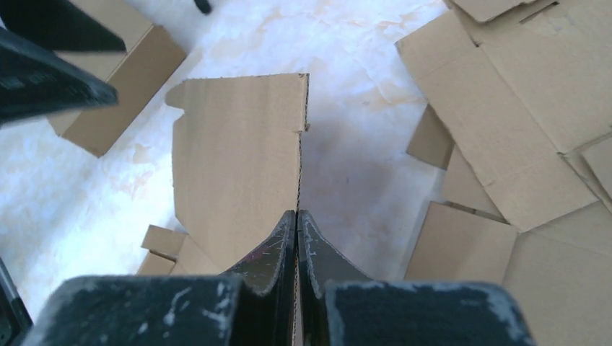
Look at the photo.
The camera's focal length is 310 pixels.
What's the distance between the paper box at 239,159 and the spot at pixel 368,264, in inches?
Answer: 5.9
